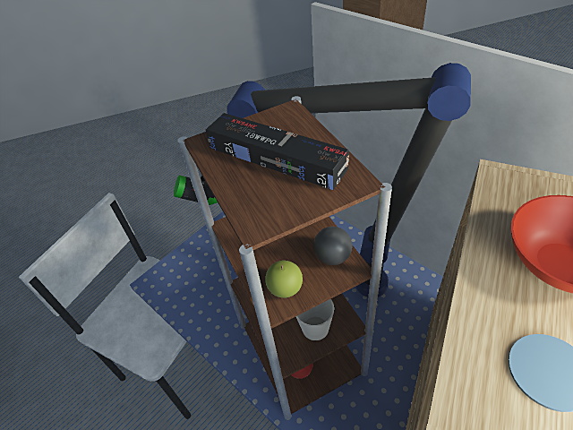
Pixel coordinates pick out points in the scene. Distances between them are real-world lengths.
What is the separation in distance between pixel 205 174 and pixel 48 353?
1.980 meters

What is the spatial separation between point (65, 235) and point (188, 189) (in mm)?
683

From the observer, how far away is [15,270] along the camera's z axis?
98.73 inches

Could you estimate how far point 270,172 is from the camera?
62.3 cm

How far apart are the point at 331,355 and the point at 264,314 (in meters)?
0.497

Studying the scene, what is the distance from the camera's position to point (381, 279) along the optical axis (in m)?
1.172

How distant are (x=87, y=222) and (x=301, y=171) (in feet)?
3.961

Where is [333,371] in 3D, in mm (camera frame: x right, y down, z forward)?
(114, 378, 1039)

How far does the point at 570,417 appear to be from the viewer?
47.3 cm

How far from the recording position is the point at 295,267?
2.280ft

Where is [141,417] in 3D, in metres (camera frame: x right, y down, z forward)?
(-0.638, 0.885, 1.884)

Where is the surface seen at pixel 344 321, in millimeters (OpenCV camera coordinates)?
(121, 223, 902)

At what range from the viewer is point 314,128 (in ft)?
2.247

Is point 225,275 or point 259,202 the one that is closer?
point 259,202

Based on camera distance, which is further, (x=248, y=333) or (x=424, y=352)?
(x=248, y=333)

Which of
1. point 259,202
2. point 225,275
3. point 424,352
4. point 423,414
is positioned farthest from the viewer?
point 424,352

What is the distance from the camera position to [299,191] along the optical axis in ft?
1.940

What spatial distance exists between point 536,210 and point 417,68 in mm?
707

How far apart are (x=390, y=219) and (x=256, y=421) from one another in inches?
50.68

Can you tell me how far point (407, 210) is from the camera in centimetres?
159.0

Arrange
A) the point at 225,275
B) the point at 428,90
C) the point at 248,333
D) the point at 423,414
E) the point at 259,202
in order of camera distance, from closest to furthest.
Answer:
the point at 259,202 → the point at 423,414 → the point at 428,90 → the point at 225,275 → the point at 248,333

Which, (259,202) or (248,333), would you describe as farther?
(248,333)

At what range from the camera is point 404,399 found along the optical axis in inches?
38.89
